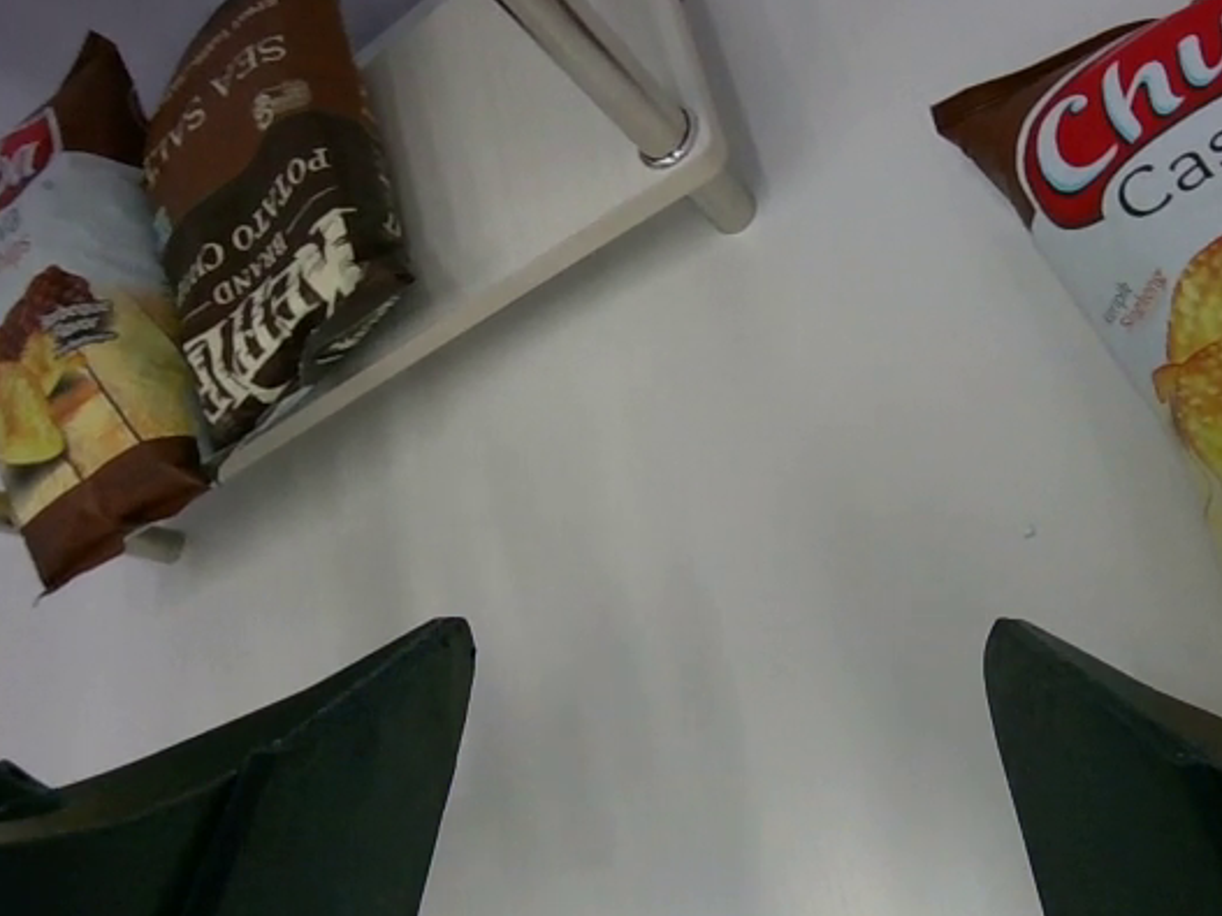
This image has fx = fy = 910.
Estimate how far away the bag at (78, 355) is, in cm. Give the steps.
Physical size ≈ 24.6 cm
Edges: (35, 111), (114, 554)
Size in pixels = √((114 − 35)² + (554 − 111)²) = 450 px
Distance from the camera = focal length × physical size / size in pixels = 910 × 24.6 / 450 = 49.7 cm
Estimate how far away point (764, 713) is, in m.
0.391
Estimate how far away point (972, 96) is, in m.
0.348
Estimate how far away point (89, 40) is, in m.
0.507
